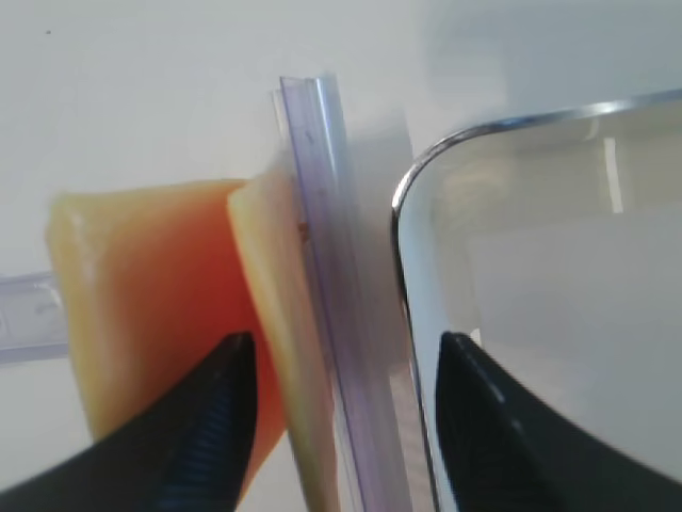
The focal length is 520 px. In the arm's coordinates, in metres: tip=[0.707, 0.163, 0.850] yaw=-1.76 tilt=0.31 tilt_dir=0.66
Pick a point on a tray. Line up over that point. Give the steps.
Tray: pixel (411, 277)
Spot straight below the gripper: (346, 353)
Error right in the picture ≈ 0.010 m
Error up in the picture ≈ 0.003 m
Picture right, in the arm's axes = (cos(yaw), sin(yaw)) = (cos(-1.76), sin(-1.76)) = (-0.188, -0.982)
Picture up, in the arm's axes = (-sin(yaw), cos(yaw)) = (0.982, -0.188)
Move = error right × picture right + error up × picture up = 0.010 × (-0.188, -0.982) + 0.003 × (0.982, -0.188) = (0.001, -0.010) m
Target = tip + move = (0.707, 0.163) + (0.001, -0.010) = (0.708, 0.153) m
Length of the move = √(0.001² + (-0.010)²) = 0.010 m
Already lined up (within 0.02 m)? 0.010 < 0.02, so yes
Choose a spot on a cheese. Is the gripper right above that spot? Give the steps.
Cheese: pixel (161, 352)
Spot straight below the gripper: (346, 353)
Error right in the picture ≈ -0.035 m
Error up in the picture ≈ 0.006 m
Picture right, in the arm's axes = (cos(yaw), sin(yaw)) = (cos(-1.76), sin(-1.76)) = (-0.188, -0.982)
Picture up, in the arm's axes = (-sin(yaw), cos(yaw)) = (0.982, -0.188)
Move = error right × picture right + error up × picture up = -0.035 × (-0.188, -0.982) + 0.006 × (0.982, -0.188) = (0.012, 0.033) m
Target = tip + move = (0.707, 0.163) + (0.012, 0.033) = (0.719, 0.196) m
Length of the move = √(0.012² + 0.033²) = 0.035 m
Lined up (within 0.02 m)? 0.035 ≥ 0.02, so no
